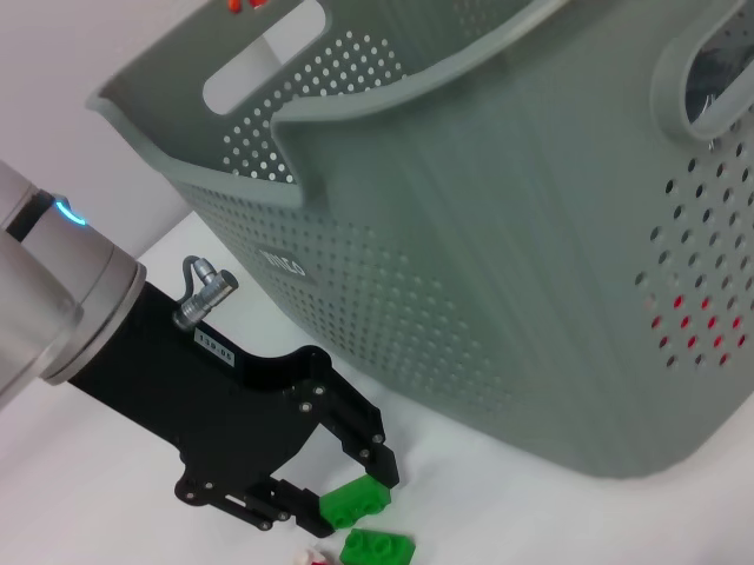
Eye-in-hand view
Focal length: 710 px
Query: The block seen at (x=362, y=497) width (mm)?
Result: about 16 mm
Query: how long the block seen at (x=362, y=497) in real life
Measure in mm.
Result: about 33 mm
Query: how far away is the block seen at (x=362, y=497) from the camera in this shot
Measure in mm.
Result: about 343 mm
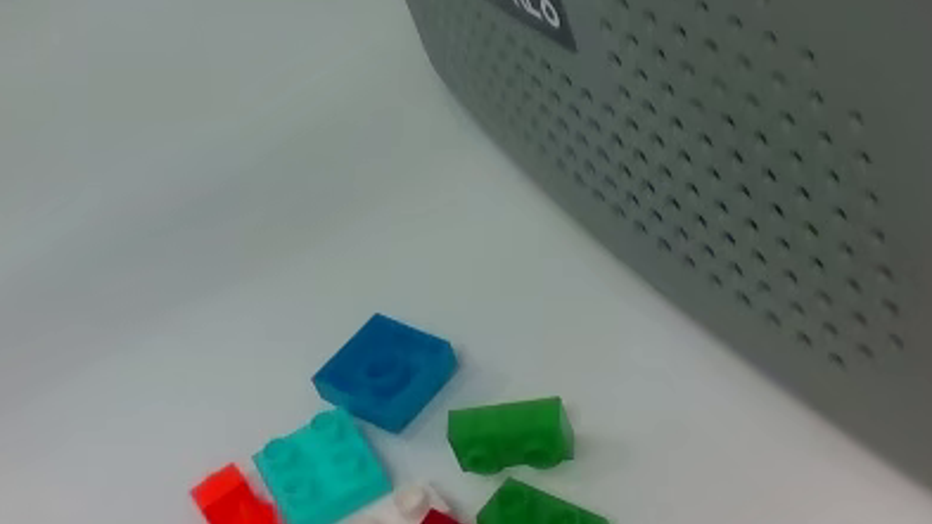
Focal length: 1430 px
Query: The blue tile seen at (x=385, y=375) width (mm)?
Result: about 35 mm
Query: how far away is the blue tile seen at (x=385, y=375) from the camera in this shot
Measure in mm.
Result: about 438 mm
